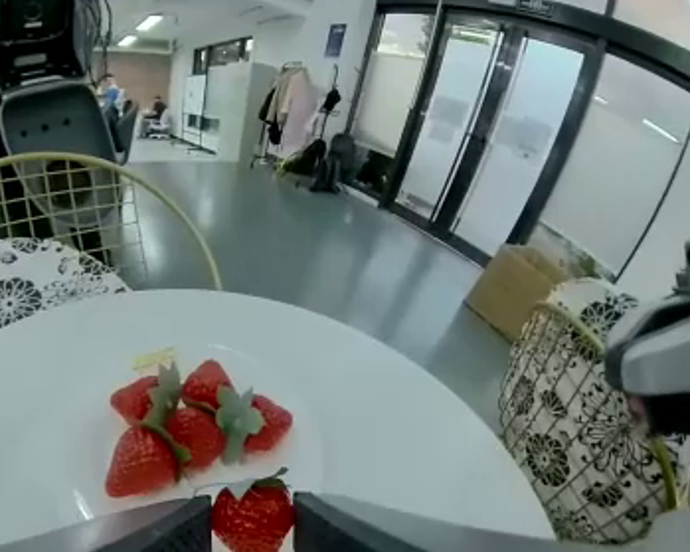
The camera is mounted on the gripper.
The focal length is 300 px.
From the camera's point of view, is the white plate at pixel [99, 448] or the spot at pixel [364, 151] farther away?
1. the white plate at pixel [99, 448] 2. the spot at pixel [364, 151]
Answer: 2
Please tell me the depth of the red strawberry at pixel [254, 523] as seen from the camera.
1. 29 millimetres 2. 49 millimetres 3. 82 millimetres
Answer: 3
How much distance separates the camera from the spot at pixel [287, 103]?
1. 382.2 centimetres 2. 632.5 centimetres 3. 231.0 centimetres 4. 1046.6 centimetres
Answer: 1
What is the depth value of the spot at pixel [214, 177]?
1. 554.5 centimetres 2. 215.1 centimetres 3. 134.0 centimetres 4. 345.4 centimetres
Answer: 4
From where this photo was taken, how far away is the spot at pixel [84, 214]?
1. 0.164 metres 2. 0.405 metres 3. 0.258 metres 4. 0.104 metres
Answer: 2
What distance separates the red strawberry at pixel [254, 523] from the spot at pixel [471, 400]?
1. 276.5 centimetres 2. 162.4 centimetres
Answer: 2
